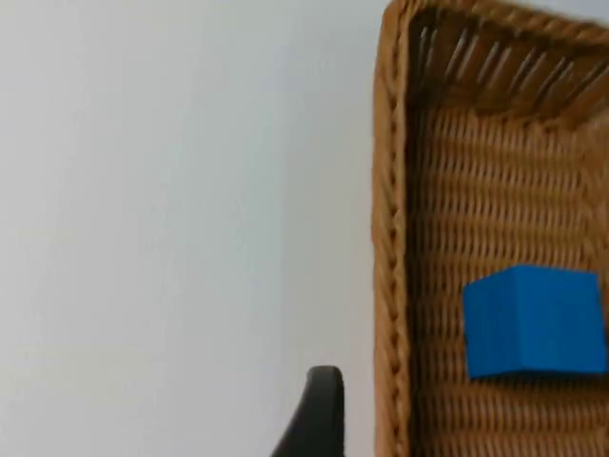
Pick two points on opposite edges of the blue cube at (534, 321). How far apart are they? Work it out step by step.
Real size ≈ 5.1 cm
Opposite edges: (533, 266), (536, 371)
Size in pixels = √((536 - 533)² + (371 - 266)²) = 105 px
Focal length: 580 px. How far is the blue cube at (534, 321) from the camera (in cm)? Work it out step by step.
Distance from the camera = focal length × real size / size in pixels = 580 × 5.1 / 105 = 28.2 cm
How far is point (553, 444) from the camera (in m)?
0.34
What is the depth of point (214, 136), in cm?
33.1
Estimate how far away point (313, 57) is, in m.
0.36
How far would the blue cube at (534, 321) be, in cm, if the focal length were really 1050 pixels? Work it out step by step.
Distance from the camera = focal length × real size / size in pixels = 1050 × 5.1 / 105 = 51.0 cm
